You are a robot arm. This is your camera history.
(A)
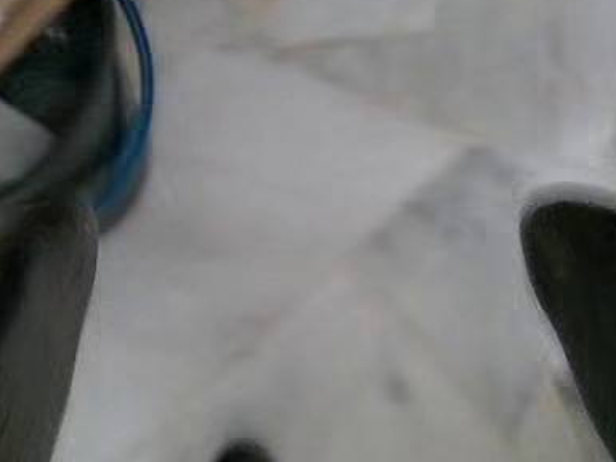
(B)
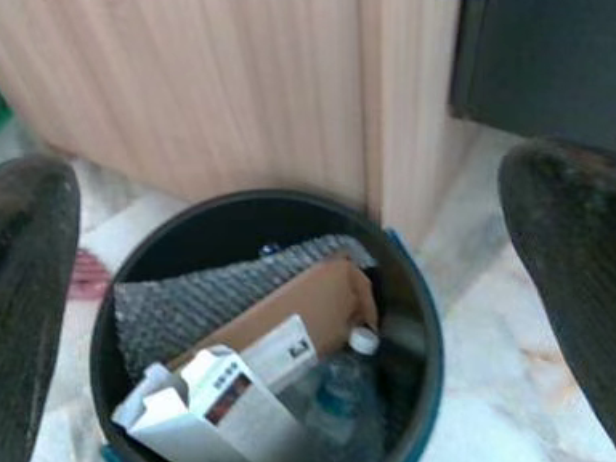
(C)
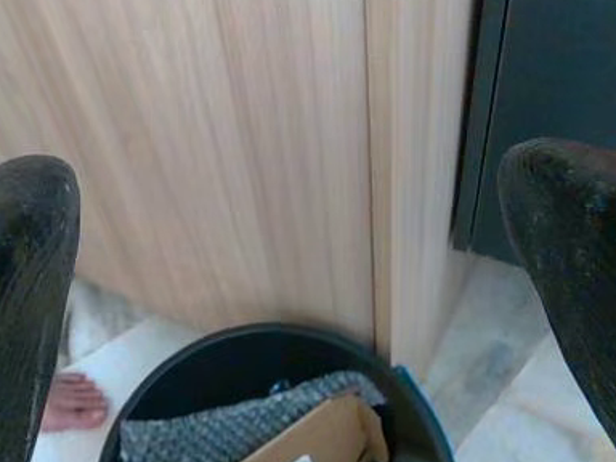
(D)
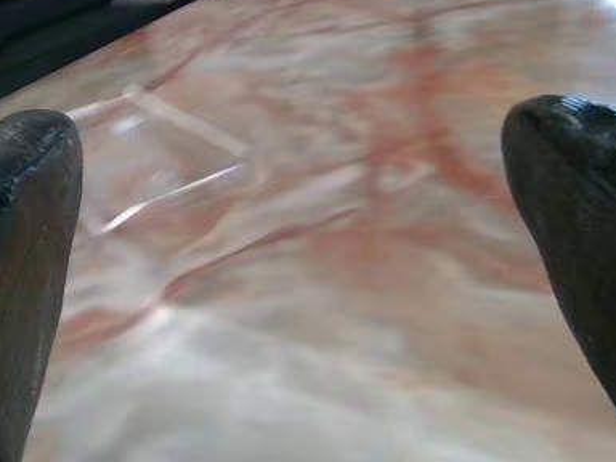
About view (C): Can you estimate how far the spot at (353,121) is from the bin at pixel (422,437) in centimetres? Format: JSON {"result_cm": 27.9}
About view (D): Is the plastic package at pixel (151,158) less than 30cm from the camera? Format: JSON {"result": false}
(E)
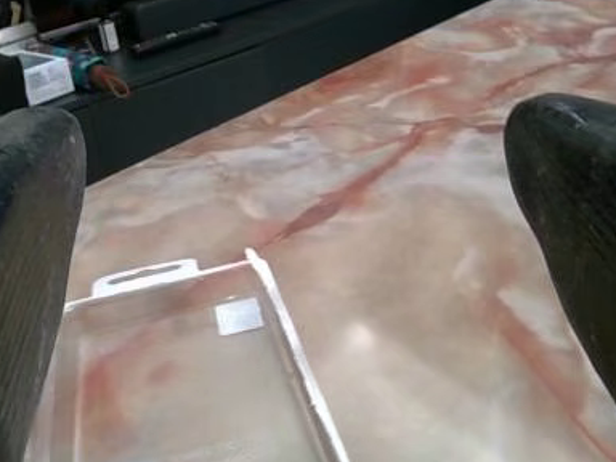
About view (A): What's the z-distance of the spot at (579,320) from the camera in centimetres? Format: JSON {"result_cm": 9.3}
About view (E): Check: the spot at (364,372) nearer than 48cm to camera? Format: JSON {"result": true}
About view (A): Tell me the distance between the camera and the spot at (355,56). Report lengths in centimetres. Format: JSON {"result_cm": 77.9}
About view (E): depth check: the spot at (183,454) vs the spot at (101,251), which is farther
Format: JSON {"result": "spot at (101,251)"}
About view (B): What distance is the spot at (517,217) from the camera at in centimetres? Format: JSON {"result_cm": 10.0}
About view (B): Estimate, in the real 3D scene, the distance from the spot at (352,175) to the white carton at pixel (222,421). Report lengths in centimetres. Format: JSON {"result_cm": 23.5}
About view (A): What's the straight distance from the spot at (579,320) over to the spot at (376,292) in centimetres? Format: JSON {"result_cm": 62.0}
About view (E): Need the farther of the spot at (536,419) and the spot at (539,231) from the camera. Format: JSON {"result": "spot at (536,419)"}
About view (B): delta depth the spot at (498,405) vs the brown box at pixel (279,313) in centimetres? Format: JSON {"result_cm": 17.3}
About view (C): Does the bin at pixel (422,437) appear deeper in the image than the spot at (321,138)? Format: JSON {"result": true}
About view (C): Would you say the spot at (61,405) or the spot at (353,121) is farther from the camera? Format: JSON {"result": "spot at (61,405)"}
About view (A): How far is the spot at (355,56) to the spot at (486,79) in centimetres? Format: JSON {"result_cm": 15.3}
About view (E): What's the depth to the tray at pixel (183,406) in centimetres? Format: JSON {"result_cm": 24.1}
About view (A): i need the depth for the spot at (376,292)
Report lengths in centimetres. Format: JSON {"result_cm": 71.0}
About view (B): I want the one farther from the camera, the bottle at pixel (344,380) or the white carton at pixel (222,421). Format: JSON {"result": "bottle"}
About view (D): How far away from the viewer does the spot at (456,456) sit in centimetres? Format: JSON {"result_cm": 22.4}
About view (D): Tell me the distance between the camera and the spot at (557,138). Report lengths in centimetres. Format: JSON {"result_cm": 8.9}
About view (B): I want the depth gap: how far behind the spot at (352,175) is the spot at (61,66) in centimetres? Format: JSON {"result_cm": 13.6}
